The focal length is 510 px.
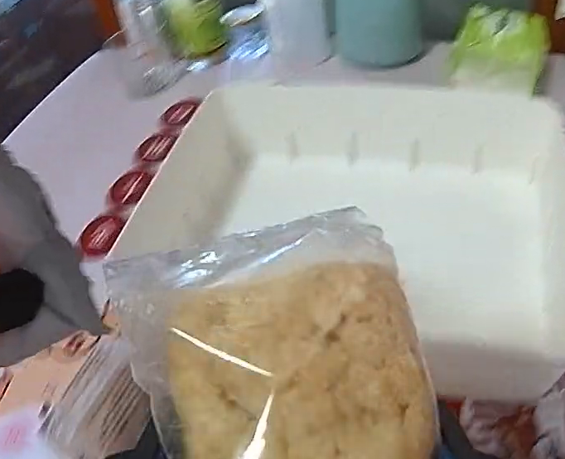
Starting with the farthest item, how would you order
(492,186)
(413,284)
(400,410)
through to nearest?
1. (492,186)
2. (413,284)
3. (400,410)

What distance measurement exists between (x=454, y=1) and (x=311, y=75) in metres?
0.24

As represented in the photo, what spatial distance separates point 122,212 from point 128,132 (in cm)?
14.8

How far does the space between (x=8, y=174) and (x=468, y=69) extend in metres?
0.50

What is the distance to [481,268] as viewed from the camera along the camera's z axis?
37.7 cm

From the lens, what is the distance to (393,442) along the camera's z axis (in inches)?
3.47

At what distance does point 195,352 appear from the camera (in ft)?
0.33

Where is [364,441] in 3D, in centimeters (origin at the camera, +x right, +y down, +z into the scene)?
(1.5, 4.0, 8.8)

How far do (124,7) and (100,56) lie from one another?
5.17 inches

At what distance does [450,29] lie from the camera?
65.6cm

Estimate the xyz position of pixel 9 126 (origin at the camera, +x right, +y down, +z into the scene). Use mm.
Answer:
(-751, -298, 1234)

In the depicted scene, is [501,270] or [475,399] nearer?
[475,399]

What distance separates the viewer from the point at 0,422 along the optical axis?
0.35 meters

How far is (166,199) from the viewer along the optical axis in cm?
39.4

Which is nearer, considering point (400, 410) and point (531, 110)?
point (400, 410)

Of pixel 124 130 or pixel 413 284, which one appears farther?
pixel 124 130

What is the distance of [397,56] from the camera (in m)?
0.59

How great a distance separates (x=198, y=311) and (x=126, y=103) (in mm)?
618

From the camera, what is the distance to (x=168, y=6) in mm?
621

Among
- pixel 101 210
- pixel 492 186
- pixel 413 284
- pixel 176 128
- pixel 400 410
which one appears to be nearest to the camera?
pixel 400 410

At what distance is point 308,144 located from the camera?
482mm

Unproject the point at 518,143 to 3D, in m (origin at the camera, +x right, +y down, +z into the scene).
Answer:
(0.206, -0.079, 0.408)

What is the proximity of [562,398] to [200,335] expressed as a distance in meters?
0.27
